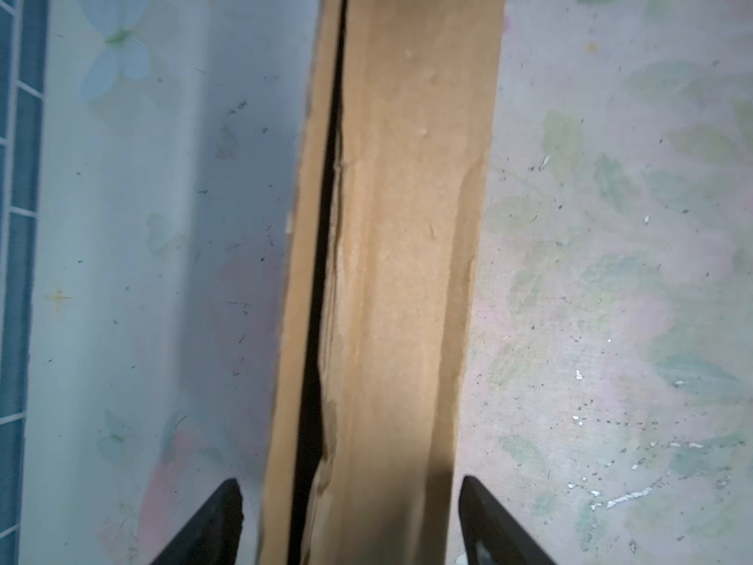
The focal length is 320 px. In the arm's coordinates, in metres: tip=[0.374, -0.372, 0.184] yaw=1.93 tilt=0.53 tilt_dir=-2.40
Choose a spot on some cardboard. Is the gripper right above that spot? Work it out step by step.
Cardboard: pixel (420, 48)
Going straight down, the gripper lands at: (345, 489)
Error right in the image ≈ 0.023 m
Error up in the image ≈ 0.127 m
Image right, in the arm's axes = (cos(yaw), sin(yaw)) = (cos(1.93), sin(1.93)) = (-0.352, 0.936)
Image up, in the arm's axes = (-sin(yaw), cos(yaw)) = (-0.936, -0.352)
Move = error right * image right + error up * image up = 0.023 * (-0.352, 0.936) + 0.127 * (-0.936, -0.352) = (-0.127, -0.023) m
Target = tip + move = (0.374, -0.372) + (-0.127, -0.023) = (0.247, -0.395) m
Length of the move = sqrt((-0.127)^2 + (-0.023)^2) = 0.129 m
Lined up (within 0.02 m)? 0.129 >= 0.02, so no
